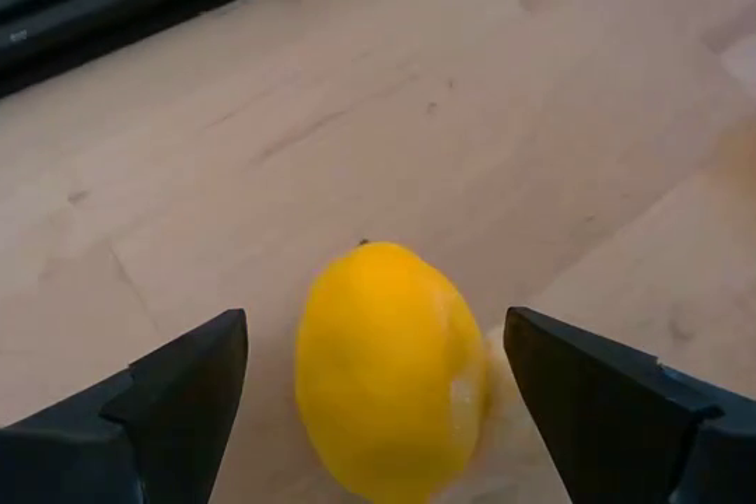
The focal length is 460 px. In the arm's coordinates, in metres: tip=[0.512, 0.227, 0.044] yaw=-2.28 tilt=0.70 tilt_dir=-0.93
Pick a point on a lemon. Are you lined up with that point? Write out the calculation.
Lemon: pixel (392, 367)
Going straight down, the gripper lands at: (374, 335)
Gap right in the picture ≈ 0.002 m
Gap up in the picture ≈ -0.009 m
Picture right, in the arm's axes = (cos(yaw), sin(yaw)) = (cos(-2.28), sin(-2.28)) = (-0.651, -0.759)
Picture up, in the arm's axes = (-sin(yaw), cos(yaw)) = (0.759, -0.651)
Move = gap right × picture right + gap up × picture up = 0.002 × (-0.651, -0.759) + (-0.009) × (0.759, -0.651) = (-0.008, 0.004) m
Target = tip + move = (0.512, 0.227) + (-0.008, 0.004) = (0.504, 0.231) m
Length of the move = √((-0.008)² + 0.004²) = 0.009 m
Lined up (within 0.02 m)? 0.009 < 0.02, so yes
